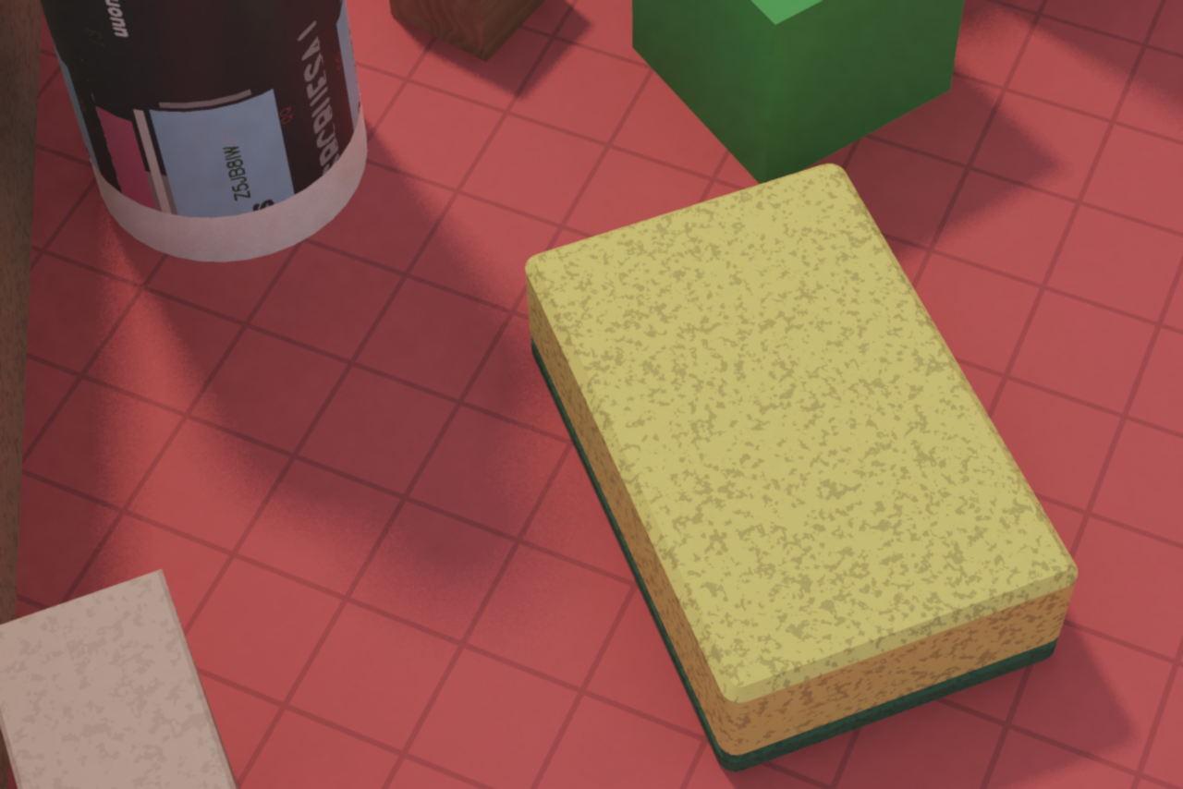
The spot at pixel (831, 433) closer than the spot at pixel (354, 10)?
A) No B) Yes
B
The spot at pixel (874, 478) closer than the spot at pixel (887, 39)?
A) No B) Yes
B
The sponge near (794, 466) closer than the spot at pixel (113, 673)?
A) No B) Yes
A
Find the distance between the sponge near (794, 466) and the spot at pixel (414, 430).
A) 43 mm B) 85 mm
B
